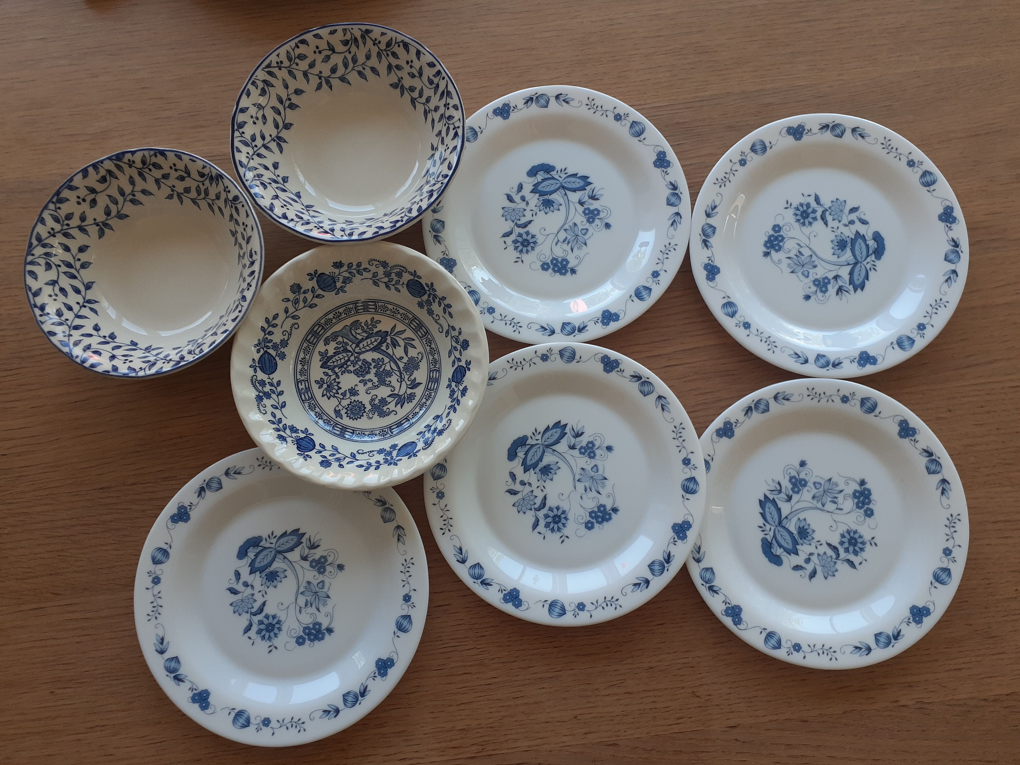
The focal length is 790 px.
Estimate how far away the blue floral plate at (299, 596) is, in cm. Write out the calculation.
Edges: (256, 447), (256, 745)
Actual size: about 20.0 cm
Size in pixels = 745 - 447 = 298 px
Depth = focal length * actual size / size in pixels = 790 * 20.0 / 298 = 53.0 cm
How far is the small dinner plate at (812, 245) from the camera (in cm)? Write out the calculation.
Edges: (689, 245), (968, 245)
Actual size: about 19.8 cm
Size in pixels = 968 - 689 = 279 px
Depth = focal length * actual size / size in pixels = 790 * 19.8 / 279 = 56.1 cm
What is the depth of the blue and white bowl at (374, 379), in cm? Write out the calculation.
Edges: (230, 365), (488, 365)
Actual size: about 17.6 cm
Size in pixels = 488 - 230 = 258 px
Depth = focal length * actual size / size in pixels = 790 * 17.6 / 258 = 53.9 cm
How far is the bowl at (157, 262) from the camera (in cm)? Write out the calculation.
Edges: (23, 262), (263, 262)
Actual size: about 16.5 cm
Size in pixels = 263 - 23 = 240 px
Depth = focal length * actual size / size in pixels = 790 * 16.5 / 240 = 54.3 cm
